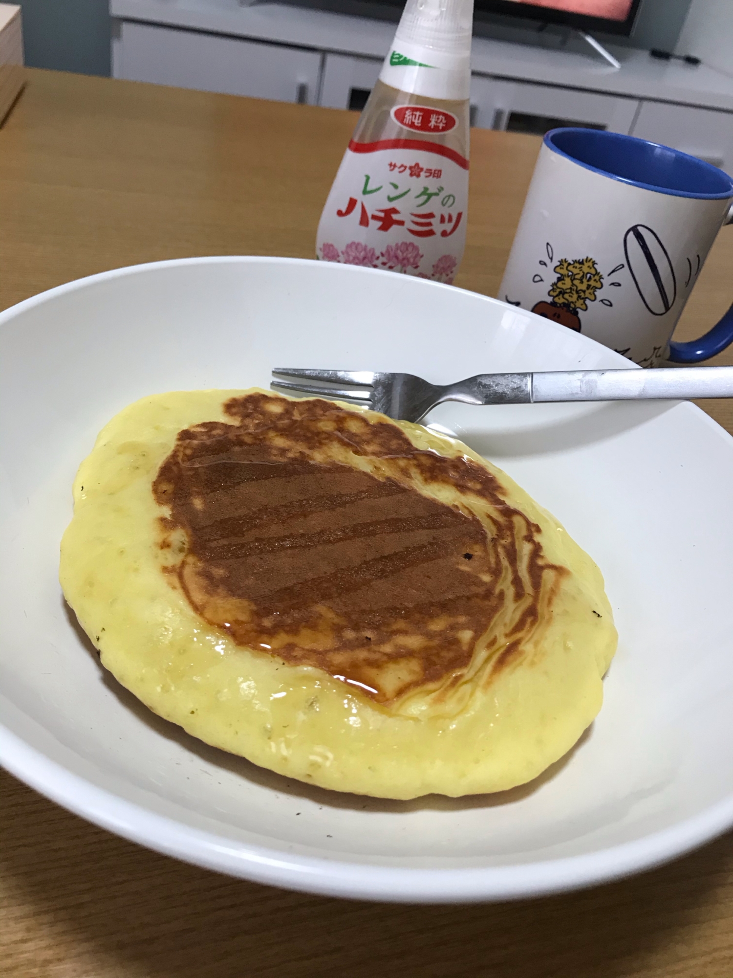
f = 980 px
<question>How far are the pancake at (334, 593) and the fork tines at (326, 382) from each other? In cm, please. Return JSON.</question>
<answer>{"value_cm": 9.9}</answer>
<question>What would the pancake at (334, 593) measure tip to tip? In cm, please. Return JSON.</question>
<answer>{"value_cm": 13.7}</answer>
